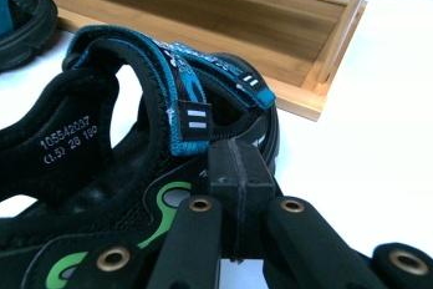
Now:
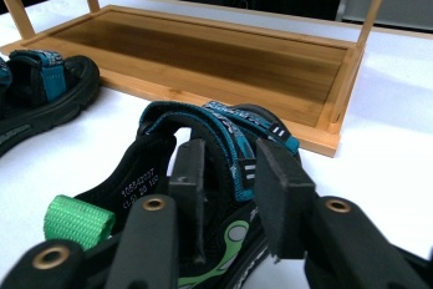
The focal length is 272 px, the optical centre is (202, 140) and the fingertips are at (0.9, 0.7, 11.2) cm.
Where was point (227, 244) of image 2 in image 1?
[162, 212]
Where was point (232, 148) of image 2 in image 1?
[171, 85]
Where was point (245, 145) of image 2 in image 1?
[195, 86]
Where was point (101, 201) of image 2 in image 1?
[3, 151]
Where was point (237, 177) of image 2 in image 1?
[174, 123]
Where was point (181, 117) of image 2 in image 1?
[110, 43]
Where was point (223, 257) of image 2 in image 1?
[157, 228]
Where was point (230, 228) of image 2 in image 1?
[166, 190]
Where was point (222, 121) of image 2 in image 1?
[163, 50]
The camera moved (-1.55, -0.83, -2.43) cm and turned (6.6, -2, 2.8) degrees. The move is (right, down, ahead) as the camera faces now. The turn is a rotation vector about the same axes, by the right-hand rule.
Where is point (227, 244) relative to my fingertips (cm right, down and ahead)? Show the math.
Match in image 1: (162, 212)
Lens distortion: small
Corrected for the turn = (162, 212) rotated by (-6.6, 2, -2.8) degrees = (175, 248)
Disparity in x = 175 - 227 = -52 px
Pixels from centre = 175 - 202 = -27 px
Depth = (focal length × move right - pixels from centre × move ahead) / disparity = (272 × (-1.55) - (-27) × (-2.43)) / (-52) = (-421.6 - 65.61) / (-52) = -487.21 / (-52) = 9.4 cm
Right of the camera = (x - centre x) × depth / focal length = (227 - 202) × 9.4 / 272 = 0.9 cm
Down from the camera = (y - centre y) × depth / focal length = (244 - 140) × 9.4 / 272 = 3.6 cm
From the fingertips = (right, down, depth) - fingertips = (0.9, 3.6, 9.4) - (0.9, 0.7, 11.2) = (0.0, 2.9, -1.8) cm
Between the fingers? no
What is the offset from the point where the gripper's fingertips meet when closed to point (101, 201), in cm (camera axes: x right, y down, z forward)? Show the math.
Match in image 1: (3, 151)
Lens distortion: small
Corrected for the turn = (3, 151) rotated by (-6.6, 2, -2.8) degrees = (16, 191)
Disparity in x = 16 - 101 = -85 px
Pixels from centre = 16 - 202 = -186 px
Depth = (focal length × move right - pixels from centre × move ahead) / disparity = (272 × (-1.55) - (-186) × (-2.43)) / (-85) = (-421.6 - 451.98) / (-85) = -873.58 / (-85) = 10.3 cm
Right of the camera = (x - centre x) × depth / focal length = (101 - 202) × 10.3 / 272 = -3.8 cm
Down from the camera = (y - centre y) × depth / focal length = (201 - 140) × 10.3 / 272 = 2.3 cm
From the fingertips = (right, down, depth) - fingertips = (-3.8, 2.3, 10.3) - (0.9, 0.7, 11.2) = (-4.7, 1.6, -0.9) cm
Between the fingers? maybe
